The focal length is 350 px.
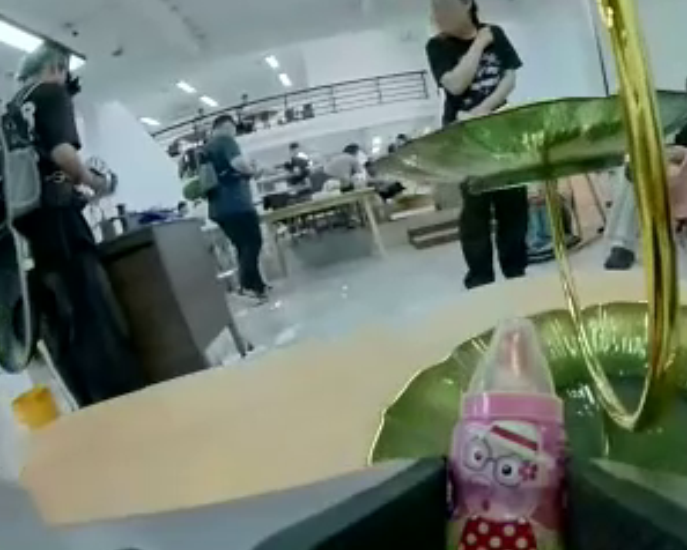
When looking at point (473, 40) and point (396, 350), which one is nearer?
point (396, 350)

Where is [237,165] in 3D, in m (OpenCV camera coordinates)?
(-0.872, -0.851, 2.936)

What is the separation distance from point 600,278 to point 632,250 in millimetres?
1629

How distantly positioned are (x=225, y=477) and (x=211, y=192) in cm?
303.2

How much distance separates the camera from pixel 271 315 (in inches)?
105.50

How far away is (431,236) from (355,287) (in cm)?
139.2

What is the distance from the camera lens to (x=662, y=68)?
6.020 ft

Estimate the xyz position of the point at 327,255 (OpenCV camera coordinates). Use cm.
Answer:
(-19.6, -23.4, 443.1)

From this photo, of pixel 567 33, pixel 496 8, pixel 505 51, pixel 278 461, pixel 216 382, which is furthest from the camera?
pixel 496 8

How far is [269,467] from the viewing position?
268mm

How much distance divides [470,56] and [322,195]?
2.653m

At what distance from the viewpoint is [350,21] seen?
12.113ft

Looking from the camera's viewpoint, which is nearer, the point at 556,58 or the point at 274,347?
the point at 274,347

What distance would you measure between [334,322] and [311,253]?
2.468 meters

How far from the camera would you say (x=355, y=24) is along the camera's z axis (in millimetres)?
3695

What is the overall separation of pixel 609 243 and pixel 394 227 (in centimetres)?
297.3

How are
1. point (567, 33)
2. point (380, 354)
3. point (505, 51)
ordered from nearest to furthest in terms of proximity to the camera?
point (380, 354)
point (505, 51)
point (567, 33)

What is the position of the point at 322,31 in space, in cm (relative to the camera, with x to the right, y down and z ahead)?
(-43.2, -271.3, 375.8)

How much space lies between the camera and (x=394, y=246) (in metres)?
4.274

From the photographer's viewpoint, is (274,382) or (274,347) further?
(274,347)

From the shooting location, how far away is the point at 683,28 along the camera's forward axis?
58.95 inches

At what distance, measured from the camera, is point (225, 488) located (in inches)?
10.31

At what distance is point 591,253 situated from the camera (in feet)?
6.186
